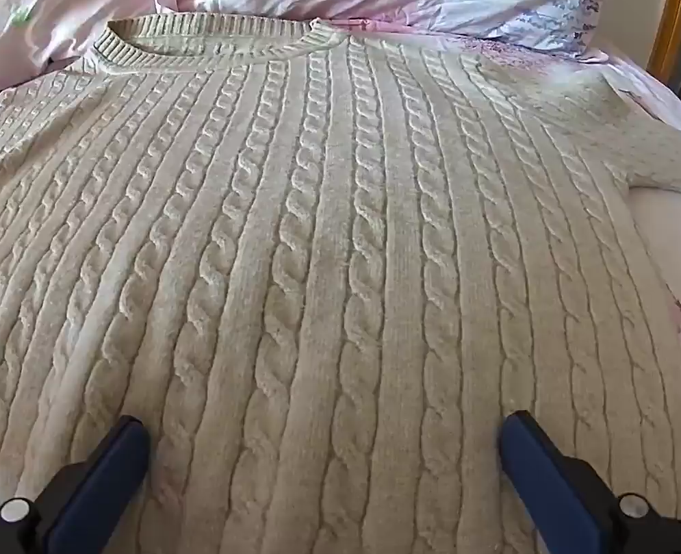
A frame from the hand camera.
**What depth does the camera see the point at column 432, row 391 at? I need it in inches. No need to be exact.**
5 in

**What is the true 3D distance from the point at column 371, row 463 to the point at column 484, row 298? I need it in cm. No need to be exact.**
7 cm

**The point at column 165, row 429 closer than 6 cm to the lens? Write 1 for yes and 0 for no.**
0

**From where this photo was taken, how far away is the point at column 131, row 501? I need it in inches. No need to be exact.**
4 in

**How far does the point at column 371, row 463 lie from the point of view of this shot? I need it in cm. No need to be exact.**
10 cm

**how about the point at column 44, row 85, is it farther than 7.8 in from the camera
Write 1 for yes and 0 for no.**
1

